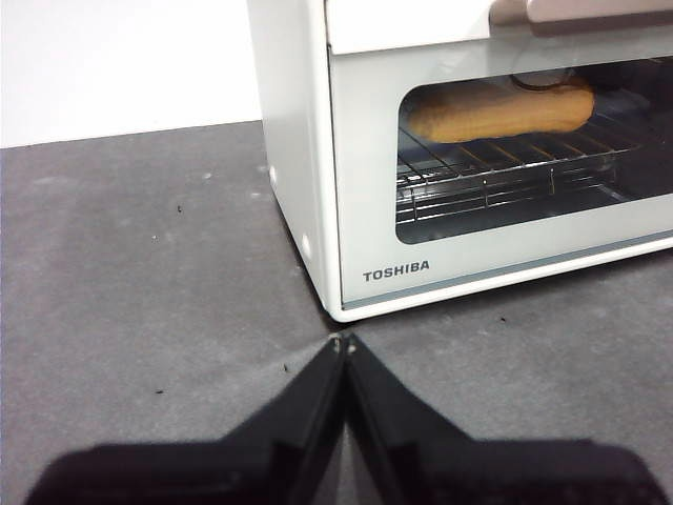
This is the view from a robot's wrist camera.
Tell me the distance from the camera to the point at 527,312. Roughly 12.5 inches.
distance from camera to the point at 131,114? The camera is 26.2 inches from the point at 131,114.
Estimate the camera's range to the point at 453,231. Depth: 10.8 inches.
How far from the camera would you say the point at 18,375 is? I'd say 11.3 inches.
